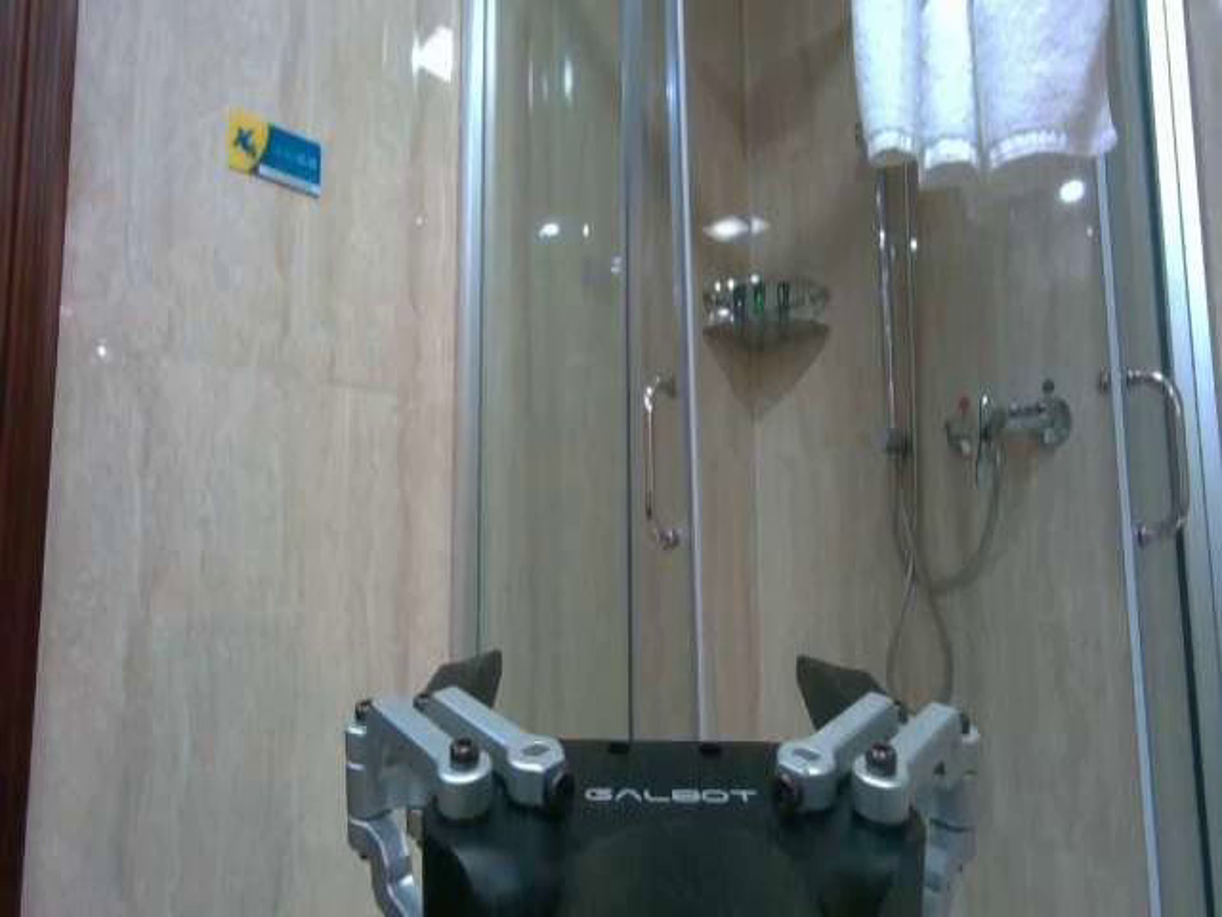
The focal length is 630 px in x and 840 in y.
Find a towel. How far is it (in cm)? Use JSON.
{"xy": [1041, 48], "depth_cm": 54.4}
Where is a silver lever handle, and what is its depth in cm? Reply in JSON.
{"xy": [663, 383], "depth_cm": 74.5}
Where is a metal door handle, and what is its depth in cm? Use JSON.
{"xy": [1169, 526], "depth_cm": 72.4}
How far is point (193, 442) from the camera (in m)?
0.758
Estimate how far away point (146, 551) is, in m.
0.718
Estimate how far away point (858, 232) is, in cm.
141.1
